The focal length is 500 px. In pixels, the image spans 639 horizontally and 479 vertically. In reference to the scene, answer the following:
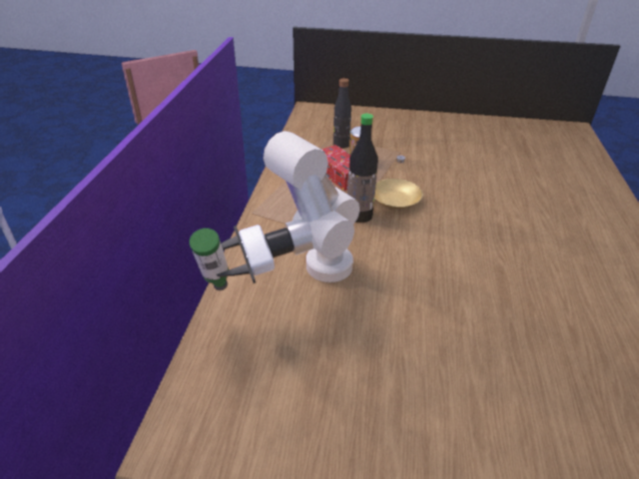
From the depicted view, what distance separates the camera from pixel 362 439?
876 millimetres

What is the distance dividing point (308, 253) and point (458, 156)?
2.498ft

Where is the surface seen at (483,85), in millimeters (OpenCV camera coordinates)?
(626, -588, 1888)

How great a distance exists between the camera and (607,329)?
1.084 metres

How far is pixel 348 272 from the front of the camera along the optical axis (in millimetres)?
1202

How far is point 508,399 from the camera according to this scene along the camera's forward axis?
0.943 m

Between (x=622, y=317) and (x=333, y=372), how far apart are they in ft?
2.196

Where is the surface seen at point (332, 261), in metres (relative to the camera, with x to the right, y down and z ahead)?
(0.032, 0.054, 1.182)

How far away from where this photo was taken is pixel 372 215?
1394 mm

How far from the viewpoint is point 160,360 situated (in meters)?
1.569

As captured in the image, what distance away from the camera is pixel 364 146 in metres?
1.254

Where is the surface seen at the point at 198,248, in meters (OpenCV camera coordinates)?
(-0.217, 0.017, 0.888)

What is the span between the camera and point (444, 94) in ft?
6.339

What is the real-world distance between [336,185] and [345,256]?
383 mm

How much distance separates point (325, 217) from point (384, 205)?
1.583 feet

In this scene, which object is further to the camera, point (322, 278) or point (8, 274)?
point (322, 278)

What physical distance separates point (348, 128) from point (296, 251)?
82.9 centimetres

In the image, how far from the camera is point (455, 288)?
1.180 m

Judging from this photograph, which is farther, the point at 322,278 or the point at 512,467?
the point at 322,278

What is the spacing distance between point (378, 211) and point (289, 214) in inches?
10.21

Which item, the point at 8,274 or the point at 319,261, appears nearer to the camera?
the point at 8,274
